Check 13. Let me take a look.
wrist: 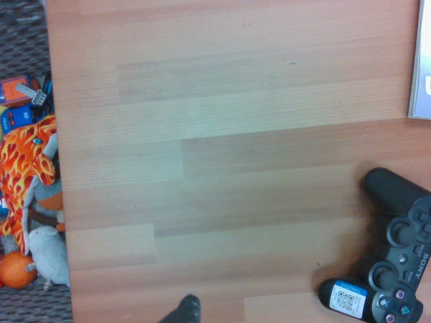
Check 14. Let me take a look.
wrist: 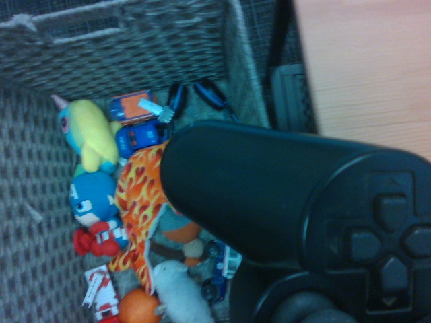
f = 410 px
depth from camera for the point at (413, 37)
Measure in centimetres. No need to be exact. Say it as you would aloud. Thirty-four centimetres.
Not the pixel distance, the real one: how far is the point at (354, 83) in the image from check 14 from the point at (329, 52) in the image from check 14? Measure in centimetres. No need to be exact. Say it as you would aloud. Three centimetres.
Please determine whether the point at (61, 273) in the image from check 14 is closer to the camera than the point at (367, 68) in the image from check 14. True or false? False.
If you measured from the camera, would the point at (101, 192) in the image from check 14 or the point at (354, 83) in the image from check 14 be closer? The point at (354, 83) in the image from check 14.
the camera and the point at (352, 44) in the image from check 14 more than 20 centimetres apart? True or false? True.
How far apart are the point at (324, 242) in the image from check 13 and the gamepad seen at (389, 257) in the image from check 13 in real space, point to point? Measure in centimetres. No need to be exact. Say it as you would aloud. Seven centimetres.
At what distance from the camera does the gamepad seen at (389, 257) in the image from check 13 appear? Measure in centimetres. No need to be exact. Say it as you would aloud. Thirty-nine centimetres.
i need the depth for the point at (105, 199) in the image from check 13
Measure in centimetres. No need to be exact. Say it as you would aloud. Forty-four centimetres.
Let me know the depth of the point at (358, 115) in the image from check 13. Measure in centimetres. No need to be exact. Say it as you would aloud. Forty-four centimetres.
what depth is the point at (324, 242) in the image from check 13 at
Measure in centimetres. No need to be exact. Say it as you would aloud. Forty-four centimetres.
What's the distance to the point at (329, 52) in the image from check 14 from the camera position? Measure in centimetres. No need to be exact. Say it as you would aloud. Thirty-four centimetres.
